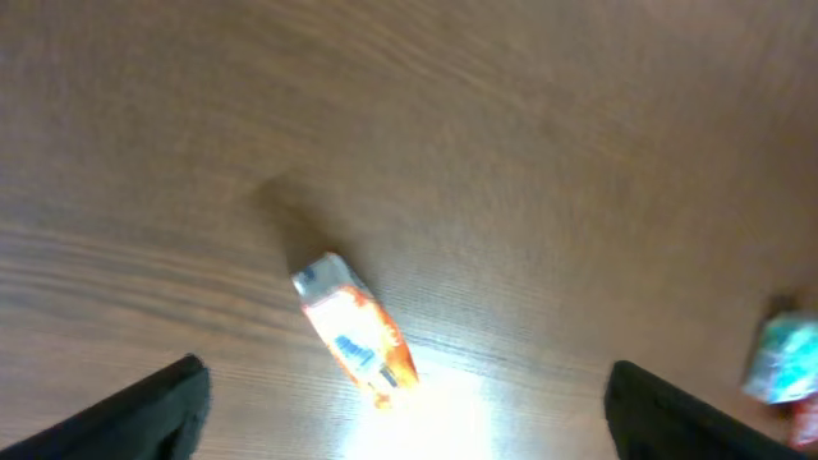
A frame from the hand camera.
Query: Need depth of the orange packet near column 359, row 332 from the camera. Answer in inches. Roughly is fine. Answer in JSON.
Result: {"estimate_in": 8}
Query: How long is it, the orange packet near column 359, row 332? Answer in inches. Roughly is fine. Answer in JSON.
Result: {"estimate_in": 3}
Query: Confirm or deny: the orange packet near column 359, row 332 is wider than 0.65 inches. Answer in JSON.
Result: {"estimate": true}
